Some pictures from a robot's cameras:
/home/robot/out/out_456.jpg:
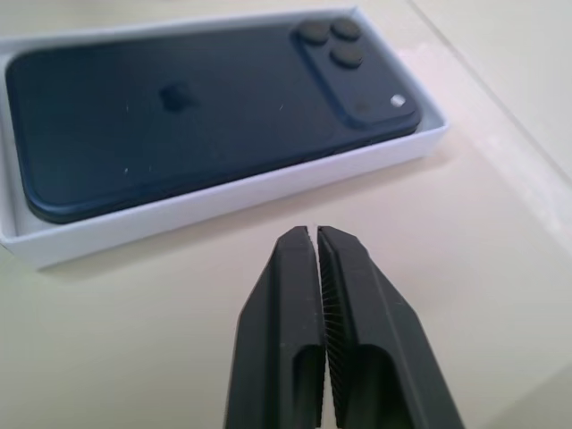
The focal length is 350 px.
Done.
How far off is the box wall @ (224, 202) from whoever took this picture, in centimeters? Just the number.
13.1
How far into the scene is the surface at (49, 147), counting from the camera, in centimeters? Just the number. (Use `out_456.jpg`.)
11.9
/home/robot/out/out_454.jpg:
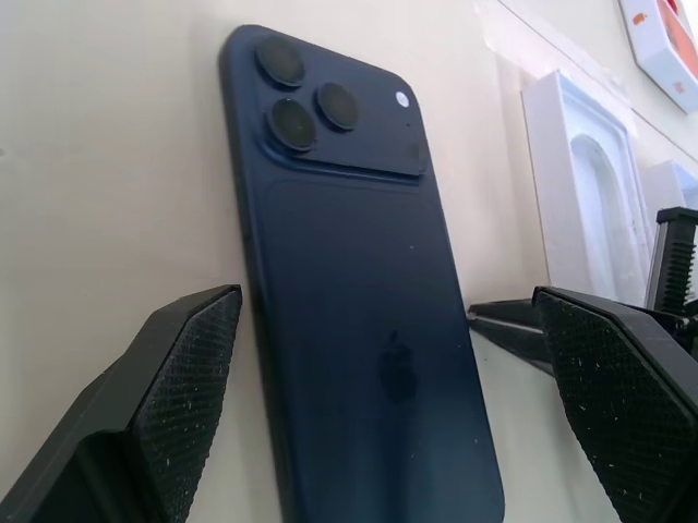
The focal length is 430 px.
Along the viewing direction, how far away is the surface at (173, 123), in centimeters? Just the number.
10.6
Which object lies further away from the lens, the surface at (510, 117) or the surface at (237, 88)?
surface at (510, 117)
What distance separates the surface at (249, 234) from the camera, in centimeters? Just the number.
10.7
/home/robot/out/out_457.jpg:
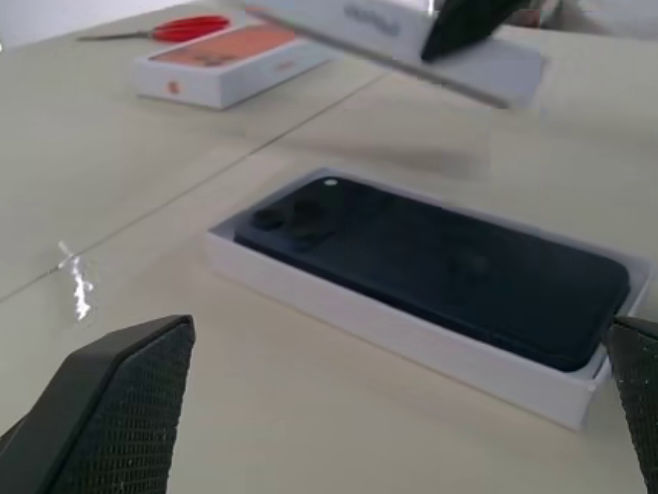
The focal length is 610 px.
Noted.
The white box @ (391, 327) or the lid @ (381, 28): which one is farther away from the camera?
lid
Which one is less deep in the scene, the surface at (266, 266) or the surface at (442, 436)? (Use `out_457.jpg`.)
surface at (442, 436)
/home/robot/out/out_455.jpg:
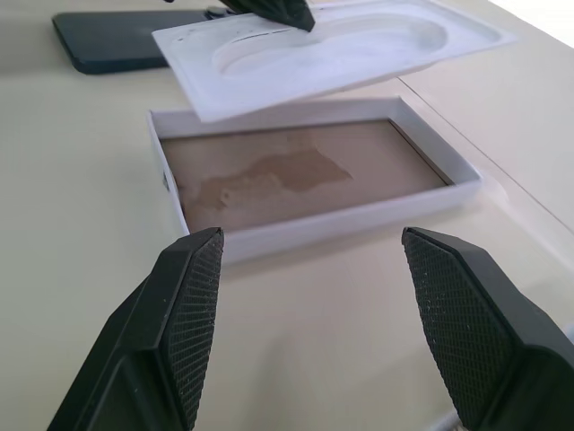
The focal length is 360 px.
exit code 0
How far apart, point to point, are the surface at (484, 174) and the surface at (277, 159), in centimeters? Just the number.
15.7
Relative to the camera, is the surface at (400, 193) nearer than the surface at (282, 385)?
No
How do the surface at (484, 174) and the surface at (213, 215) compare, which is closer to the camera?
surface at (213, 215)
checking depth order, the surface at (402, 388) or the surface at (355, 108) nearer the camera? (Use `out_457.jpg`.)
surface at (402, 388)
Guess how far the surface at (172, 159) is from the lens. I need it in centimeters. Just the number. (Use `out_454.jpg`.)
10.4
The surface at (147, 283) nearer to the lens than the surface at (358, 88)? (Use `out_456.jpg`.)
Yes
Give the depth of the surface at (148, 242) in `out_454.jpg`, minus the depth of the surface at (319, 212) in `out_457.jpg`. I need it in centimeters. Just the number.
-19.1
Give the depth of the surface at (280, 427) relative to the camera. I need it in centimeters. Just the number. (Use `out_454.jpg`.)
9.8
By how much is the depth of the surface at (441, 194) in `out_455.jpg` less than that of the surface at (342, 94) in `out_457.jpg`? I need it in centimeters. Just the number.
29.9
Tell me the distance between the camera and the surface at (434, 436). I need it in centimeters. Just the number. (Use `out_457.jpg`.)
19.2
